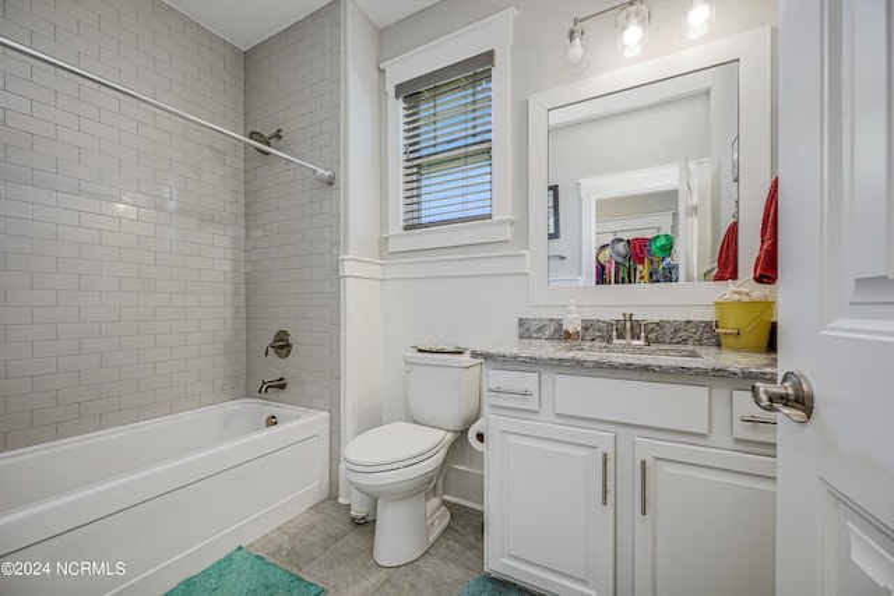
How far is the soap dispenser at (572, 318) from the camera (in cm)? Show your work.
Edge pixels: (572, 300), (572, 341)
True span ≈ 18.5 cm
Apparent span = 341 − 300 = 41 px
Focal length ≈ 360 px
Depth = focal length × true span ÷ apparent span = 360 × 18.5 ÷ 41 = 162.4 cm
